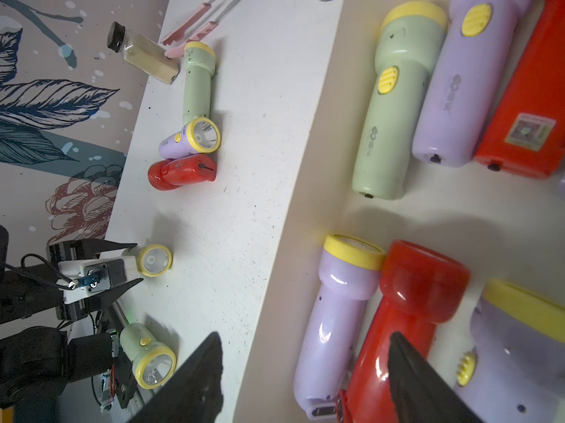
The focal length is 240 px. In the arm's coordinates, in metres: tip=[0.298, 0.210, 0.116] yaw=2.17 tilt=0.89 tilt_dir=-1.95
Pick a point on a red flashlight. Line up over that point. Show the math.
Red flashlight: at (169, 173)
Where the gripper would land: (372, 317)
Gap right in the picture: about -0.292 m
Gap up in the picture: about 0.154 m
Picture right, in the arm's axes = (cos(yaw), sin(yaw)) = (cos(2.17), sin(2.17)) = (-0.564, 0.826)
Picture up, in the arm's axes = (-sin(yaw), cos(yaw)) = (-0.826, -0.564)
Move = gap right * picture right + gap up * picture up = -0.292 * (-0.564, 0.826) + 0.154 * (-0.826, -0.564) = (0.037, -0.328) m
Goal = tip + move = (0.298, 0.210) + (0.037, -0.328) = (0.335, -0.118) m
Distance to move = sqrt(0.037^2 + (-0.328)^2) = 0.330 m
Lined up before the move (within 0.02 m)? 0.330 >= 0.02, so no
